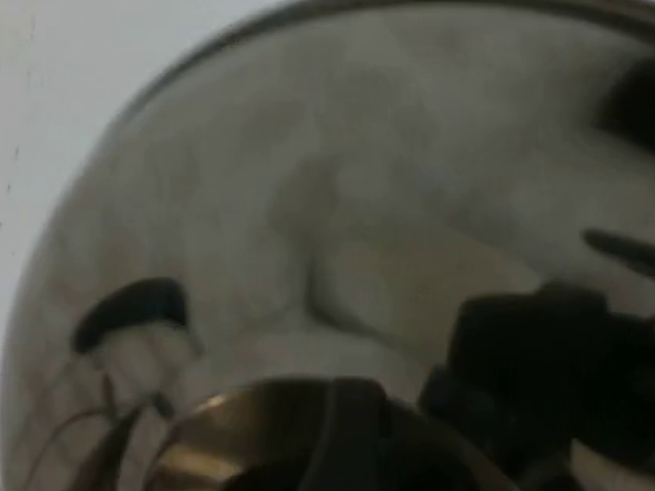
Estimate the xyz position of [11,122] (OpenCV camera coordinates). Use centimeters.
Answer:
(-14.6, -5.7, 42.6)

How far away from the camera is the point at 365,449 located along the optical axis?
93 mm

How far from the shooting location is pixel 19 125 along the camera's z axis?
0.431 m

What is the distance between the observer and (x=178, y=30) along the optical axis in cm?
48.5

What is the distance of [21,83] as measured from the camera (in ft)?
1.367

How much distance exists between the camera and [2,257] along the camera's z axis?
1.568 ft

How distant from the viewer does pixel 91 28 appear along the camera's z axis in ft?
1.418

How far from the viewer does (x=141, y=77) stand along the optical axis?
0.482m

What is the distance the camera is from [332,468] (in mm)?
89

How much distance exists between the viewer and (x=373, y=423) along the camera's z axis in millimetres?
98

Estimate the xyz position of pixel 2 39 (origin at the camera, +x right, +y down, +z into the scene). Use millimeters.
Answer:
(-138, -88, 392)
